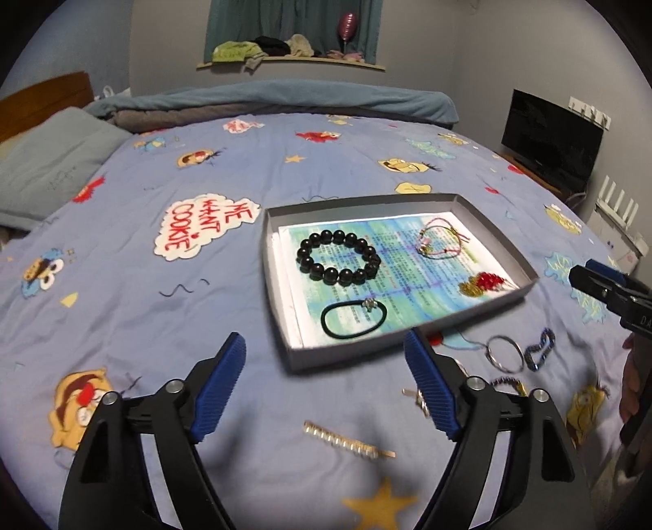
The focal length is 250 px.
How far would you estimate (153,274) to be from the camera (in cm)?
23.8

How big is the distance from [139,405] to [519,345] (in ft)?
0.973

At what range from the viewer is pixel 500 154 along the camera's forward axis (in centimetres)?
126.2

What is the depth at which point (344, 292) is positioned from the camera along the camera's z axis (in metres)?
0.241

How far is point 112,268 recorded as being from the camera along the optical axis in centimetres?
23.4

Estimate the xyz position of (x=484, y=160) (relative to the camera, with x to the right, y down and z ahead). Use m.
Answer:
(0.530, -0.363, 0.659)

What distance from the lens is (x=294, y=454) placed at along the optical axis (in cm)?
13.3

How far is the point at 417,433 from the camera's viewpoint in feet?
0.473

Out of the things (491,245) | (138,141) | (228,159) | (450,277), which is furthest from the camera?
(138,141)

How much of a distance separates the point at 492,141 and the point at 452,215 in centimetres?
174.5

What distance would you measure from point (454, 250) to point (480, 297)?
0.264 feet

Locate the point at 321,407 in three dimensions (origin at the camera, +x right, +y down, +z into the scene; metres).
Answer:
(-0.003, 0.100, 0.162)

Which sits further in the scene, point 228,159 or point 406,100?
point 406,100

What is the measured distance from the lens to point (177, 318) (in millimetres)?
205

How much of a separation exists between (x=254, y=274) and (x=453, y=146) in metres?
0.835

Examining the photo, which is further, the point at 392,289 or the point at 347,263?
the point at 347,263

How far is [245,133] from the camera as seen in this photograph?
64.4cm

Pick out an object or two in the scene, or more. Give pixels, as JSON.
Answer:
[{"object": "glossy black bead bracelet", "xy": [340, 263]}]
